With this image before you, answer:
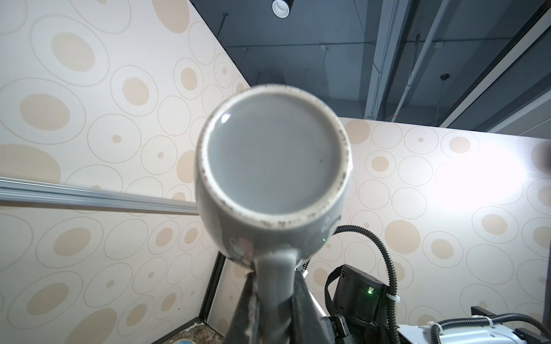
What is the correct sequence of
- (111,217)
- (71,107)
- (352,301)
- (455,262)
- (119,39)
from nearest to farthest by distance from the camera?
(352,301) → (71,107) → (119,39) → (111,217) → (455,262)

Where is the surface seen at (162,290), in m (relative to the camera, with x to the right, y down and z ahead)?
(-0.372, 0.372, 0.645)

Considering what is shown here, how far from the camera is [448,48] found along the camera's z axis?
7.902 feet

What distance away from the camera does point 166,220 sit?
1.968 feet

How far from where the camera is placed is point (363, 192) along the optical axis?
73.5cm

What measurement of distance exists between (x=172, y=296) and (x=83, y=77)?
0.670 meters

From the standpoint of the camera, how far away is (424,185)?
671 millimetres

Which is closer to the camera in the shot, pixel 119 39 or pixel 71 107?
pixel 71 107

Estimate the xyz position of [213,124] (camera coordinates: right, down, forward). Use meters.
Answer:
(-0.021, -0.016, 0.067)

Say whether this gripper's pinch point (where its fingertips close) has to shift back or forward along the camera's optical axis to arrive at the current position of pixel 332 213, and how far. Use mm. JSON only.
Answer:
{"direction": "back", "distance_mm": 31}

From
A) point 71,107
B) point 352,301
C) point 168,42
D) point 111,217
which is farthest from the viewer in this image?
point 168,42

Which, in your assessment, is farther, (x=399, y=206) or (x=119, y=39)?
(x=399, y=206)

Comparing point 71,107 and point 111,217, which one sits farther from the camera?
point 111,217

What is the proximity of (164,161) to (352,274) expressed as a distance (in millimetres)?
532

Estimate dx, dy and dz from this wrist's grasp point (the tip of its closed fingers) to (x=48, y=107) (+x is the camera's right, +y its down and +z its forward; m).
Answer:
(-0.394, -0.157, 0.242)

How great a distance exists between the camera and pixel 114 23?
15.53 inches

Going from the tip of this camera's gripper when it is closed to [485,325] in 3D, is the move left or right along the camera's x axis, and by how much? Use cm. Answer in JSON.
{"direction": "right", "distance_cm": 33.4}

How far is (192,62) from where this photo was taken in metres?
0.563

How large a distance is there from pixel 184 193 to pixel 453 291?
890mm

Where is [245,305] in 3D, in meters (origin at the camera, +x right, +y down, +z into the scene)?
(-0.009, 0.042, 0.065)

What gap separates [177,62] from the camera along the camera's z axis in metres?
0.526

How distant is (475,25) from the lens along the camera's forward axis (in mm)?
2097

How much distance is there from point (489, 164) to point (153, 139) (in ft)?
3.358

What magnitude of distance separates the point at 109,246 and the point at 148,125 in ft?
0.971

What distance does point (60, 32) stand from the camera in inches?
13.10

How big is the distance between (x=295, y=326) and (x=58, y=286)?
60.1 centimetres

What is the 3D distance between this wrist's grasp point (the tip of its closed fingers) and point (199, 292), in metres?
0.887
